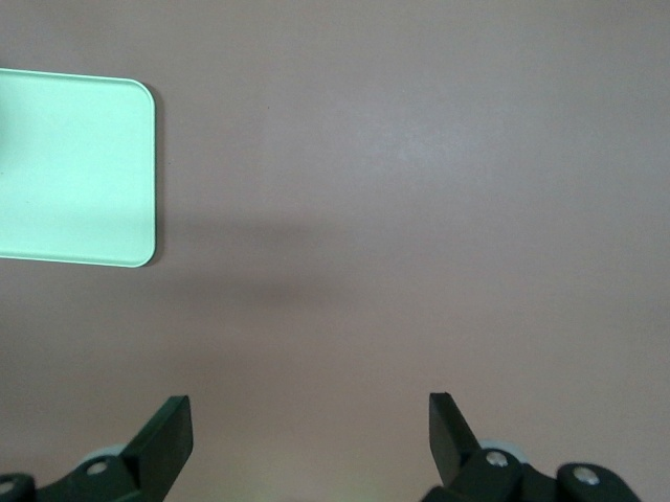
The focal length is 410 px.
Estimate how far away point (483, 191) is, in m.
0.581
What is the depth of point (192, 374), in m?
0.643
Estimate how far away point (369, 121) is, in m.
0.565
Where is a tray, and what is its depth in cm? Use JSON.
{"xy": [77, 133], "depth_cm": 56.9}
